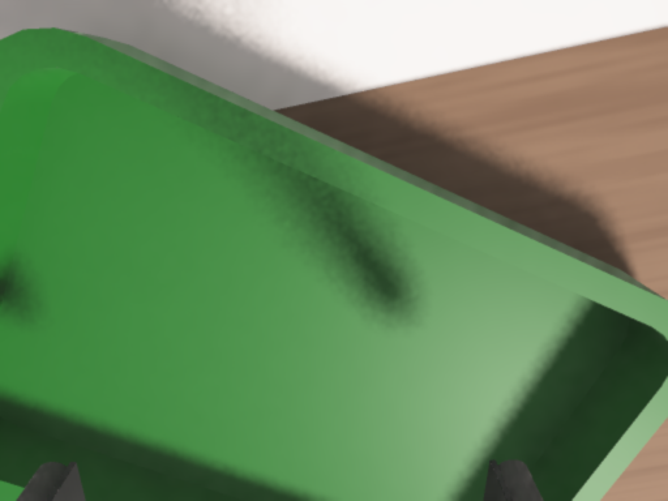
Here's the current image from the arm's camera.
**distance from camera to the tray near (x=285, y=307)? Answer in centimeters.**
14.5 cm.

**Tell me if the surface at (x=559, y=465) is beyond 30 cm from the camera. Yes or no?**
No.

**What depth would a depth sensor at the camera report for the surface at (x=238, y=157)? Answer in centimeters.**
13.0 cm.

**Farther one, the surface at (x=565, y=405) or the surface at (x=615, y=154)?**
The surface at (x=565, y=405).

